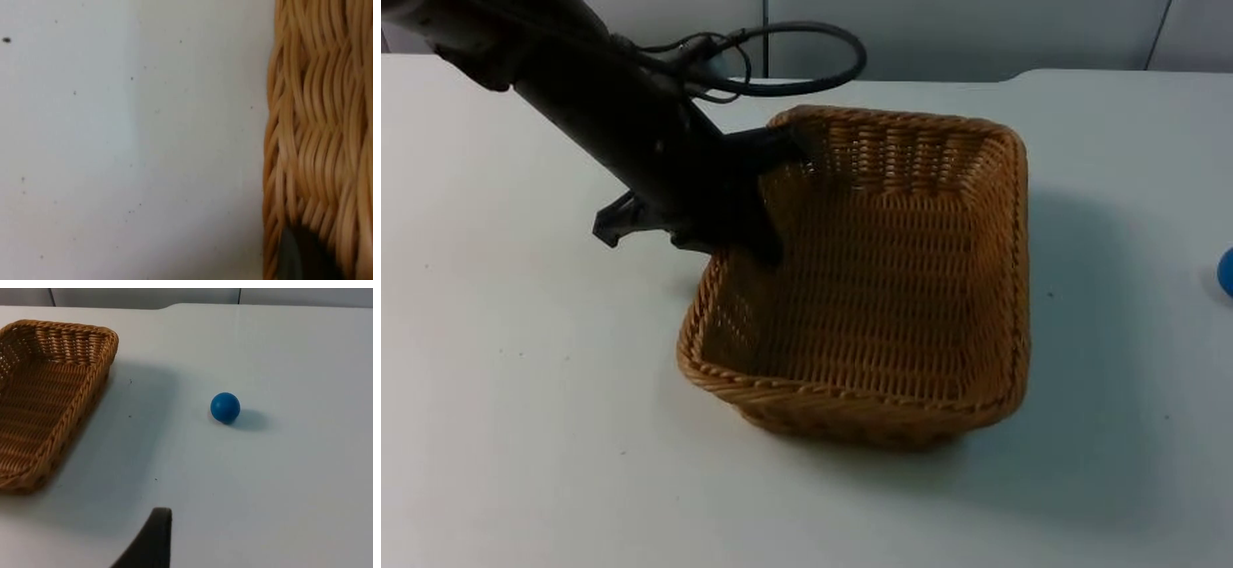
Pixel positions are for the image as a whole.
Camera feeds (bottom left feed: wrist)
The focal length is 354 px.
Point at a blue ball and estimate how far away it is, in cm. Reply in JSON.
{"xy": [225, 407], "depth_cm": 48.2}
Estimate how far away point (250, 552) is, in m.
0.391
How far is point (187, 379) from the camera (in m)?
0.567
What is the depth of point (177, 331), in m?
0.647
